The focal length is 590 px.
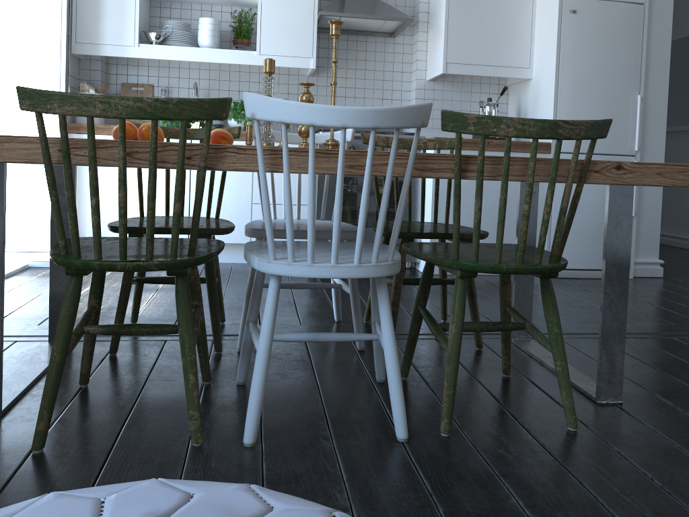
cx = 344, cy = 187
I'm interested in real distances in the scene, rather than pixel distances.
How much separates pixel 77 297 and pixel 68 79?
2.84 metres

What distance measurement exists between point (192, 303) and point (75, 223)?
49 cm

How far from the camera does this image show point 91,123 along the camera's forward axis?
4.23ft

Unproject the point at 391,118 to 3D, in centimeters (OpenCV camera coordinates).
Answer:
(11, -16, 137)

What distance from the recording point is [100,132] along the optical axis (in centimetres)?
373

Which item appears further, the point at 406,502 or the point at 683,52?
the point at 683,52

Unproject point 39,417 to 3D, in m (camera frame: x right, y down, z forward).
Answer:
(-0.70, 0.52, 1.35)

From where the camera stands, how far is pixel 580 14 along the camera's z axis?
380 cm

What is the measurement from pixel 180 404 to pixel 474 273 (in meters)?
0.88

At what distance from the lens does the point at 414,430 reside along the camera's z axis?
154 cm

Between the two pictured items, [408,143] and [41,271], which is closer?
[408,143]

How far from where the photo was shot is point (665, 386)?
1927mm

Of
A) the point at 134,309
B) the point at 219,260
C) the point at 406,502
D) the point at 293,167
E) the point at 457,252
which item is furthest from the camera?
the point at 219,260

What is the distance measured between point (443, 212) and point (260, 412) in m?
2.49

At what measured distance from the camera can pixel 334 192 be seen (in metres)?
3.82

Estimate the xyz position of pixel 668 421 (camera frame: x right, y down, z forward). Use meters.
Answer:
(0.91, 0.65, 1.66)

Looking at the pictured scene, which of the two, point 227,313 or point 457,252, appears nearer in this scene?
point 457,252

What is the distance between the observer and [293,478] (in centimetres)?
128

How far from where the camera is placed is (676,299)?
131 inches

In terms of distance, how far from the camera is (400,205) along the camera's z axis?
1469 mm

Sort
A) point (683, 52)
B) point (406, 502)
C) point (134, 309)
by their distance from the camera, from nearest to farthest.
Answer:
1. point (406, 502)
2. point (134, 309)
3. point (683, 52)

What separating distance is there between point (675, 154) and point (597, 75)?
8.88 ft

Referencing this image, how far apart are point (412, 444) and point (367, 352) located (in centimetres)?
72
